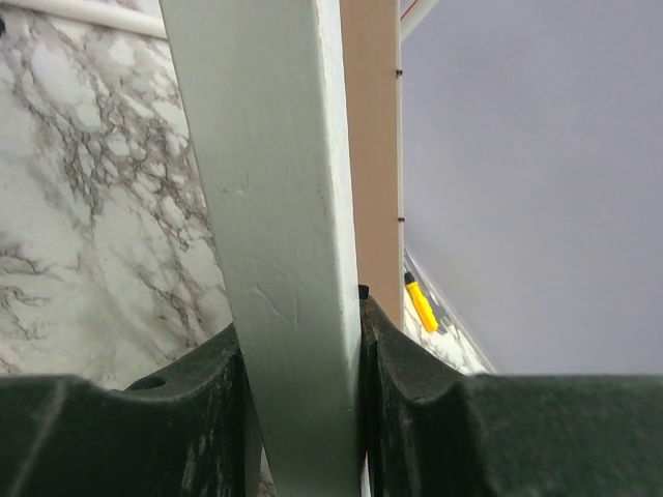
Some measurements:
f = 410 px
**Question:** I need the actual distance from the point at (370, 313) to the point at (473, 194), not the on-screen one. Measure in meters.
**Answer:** 0.554 meters

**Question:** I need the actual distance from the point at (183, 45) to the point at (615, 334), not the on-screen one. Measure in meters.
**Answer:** 0.702 meters

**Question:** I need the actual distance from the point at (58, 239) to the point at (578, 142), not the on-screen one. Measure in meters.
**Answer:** 0.604 meters

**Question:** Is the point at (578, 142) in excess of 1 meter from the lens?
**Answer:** nope

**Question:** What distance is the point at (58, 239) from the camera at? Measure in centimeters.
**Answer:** 35.5 centimeters

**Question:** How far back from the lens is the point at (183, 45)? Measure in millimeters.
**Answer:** 66 millimeters

